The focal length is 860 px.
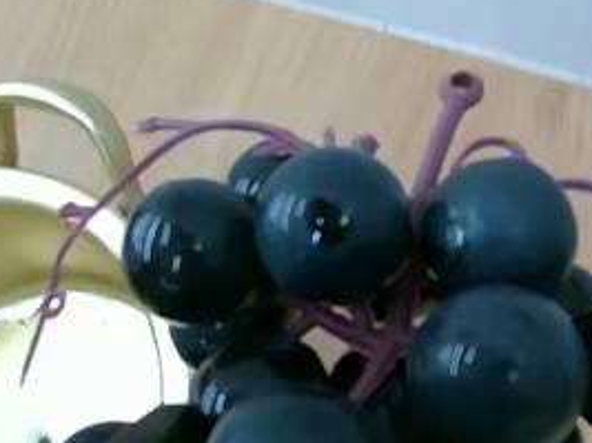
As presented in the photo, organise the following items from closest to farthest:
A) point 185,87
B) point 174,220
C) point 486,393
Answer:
point 486,393
point 174,220
point 185,87

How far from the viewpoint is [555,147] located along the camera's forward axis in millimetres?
311

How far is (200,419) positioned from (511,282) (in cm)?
4.6

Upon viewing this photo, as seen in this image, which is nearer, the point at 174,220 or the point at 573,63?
the point at 174,220

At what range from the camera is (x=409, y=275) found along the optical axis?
0.113 m

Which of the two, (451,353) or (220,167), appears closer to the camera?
(451,353)

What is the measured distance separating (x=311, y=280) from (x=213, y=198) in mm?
19

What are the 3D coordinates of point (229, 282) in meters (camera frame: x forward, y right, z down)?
(0.113, -0.008, 0.008)

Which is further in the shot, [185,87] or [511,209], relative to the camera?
[185,87]

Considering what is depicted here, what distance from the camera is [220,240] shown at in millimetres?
113

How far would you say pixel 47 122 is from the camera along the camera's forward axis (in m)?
0.381

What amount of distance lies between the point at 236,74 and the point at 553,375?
28.5 centimetres

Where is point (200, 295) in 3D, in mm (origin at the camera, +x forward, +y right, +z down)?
(114, -12, 10)

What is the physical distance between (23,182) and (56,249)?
3.3 centimetres

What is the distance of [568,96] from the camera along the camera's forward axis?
31.6 cm

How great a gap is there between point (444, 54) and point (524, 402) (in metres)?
0.262

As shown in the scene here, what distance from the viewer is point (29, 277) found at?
1.094 feet

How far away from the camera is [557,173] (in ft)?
1.007

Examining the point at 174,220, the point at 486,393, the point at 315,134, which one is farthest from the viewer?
the point at 315,134

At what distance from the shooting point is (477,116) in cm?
32.4

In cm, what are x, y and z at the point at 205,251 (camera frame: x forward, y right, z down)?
(11.3, -1.1, 0.4)

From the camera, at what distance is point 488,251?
0.340 ft
